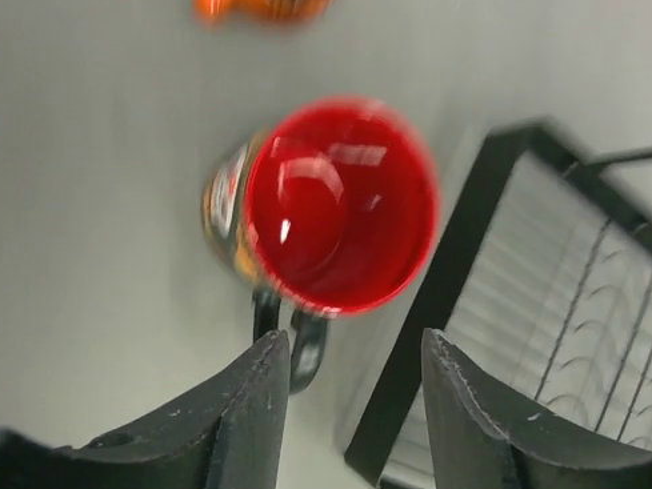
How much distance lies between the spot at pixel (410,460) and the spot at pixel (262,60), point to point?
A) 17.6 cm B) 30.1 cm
B) 30.1 cm
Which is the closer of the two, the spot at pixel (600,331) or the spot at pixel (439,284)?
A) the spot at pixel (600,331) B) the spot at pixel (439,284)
B) the spot at pixel (439,284)
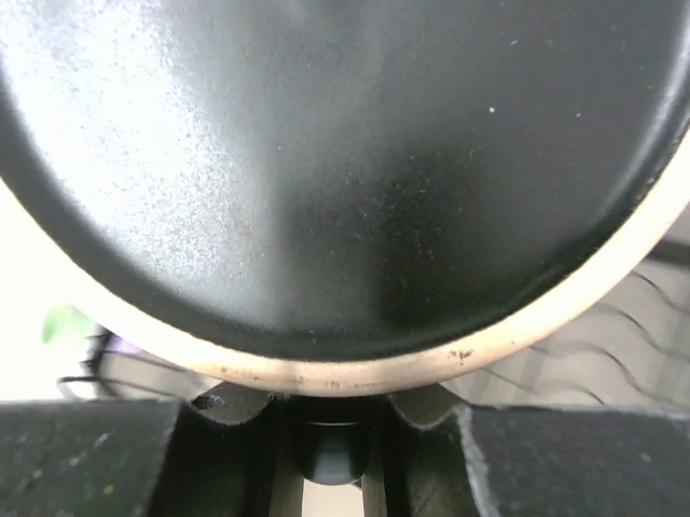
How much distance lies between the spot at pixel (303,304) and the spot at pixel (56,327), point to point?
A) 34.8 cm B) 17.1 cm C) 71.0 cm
C) 71.0 cm
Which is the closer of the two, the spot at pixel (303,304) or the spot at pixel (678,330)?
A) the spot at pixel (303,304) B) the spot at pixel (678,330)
A) the spot at pixel (303,304)
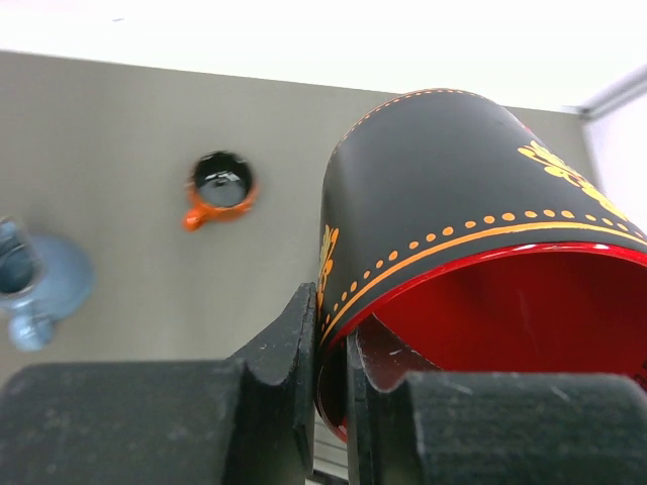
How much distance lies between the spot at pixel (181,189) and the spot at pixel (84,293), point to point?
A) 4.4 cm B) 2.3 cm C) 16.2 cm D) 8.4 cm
C) 16.2 cm
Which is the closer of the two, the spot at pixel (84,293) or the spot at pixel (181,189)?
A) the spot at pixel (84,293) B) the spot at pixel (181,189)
A) the spot at pixel (84,293)
